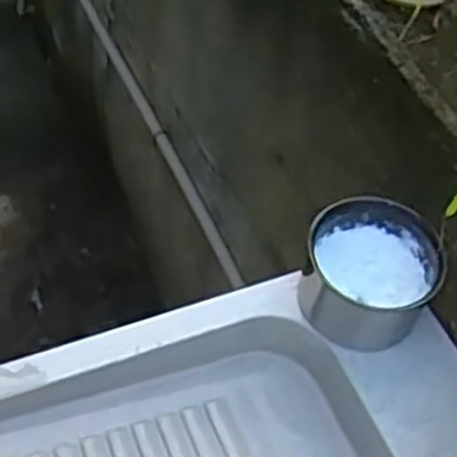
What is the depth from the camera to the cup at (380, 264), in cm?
67.2
